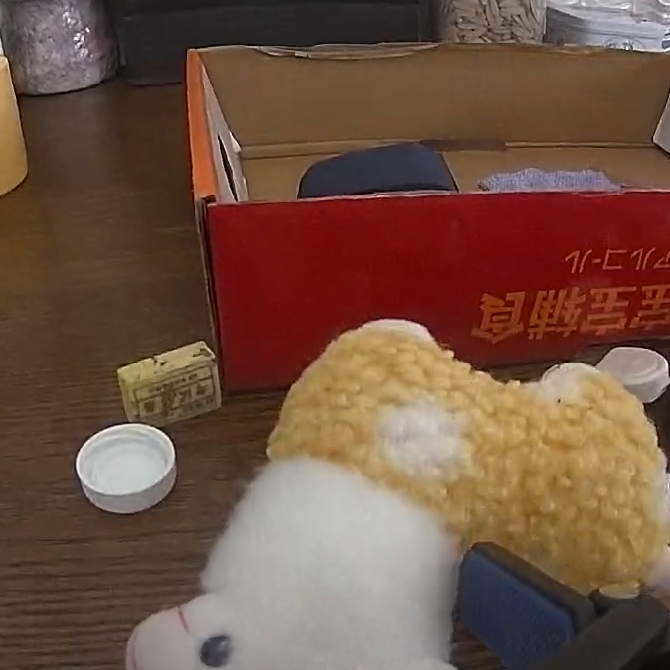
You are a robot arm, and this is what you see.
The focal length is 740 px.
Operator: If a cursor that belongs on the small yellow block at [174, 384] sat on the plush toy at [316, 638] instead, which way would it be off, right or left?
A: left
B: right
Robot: B: right
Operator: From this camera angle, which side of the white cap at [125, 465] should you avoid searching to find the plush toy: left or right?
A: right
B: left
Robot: B: left
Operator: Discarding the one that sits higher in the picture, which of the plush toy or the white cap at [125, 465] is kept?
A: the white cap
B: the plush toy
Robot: B: the plush toy
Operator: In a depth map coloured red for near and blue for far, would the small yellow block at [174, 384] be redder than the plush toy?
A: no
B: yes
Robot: A: no
